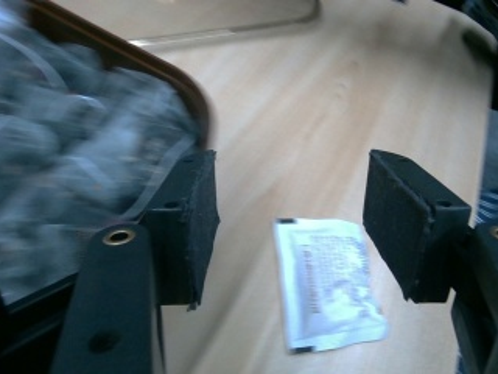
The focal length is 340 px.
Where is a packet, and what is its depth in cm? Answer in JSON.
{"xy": [333, 318], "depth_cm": 16.5}
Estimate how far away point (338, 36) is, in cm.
31.0
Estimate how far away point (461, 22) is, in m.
0.371
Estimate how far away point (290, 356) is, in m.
0.153
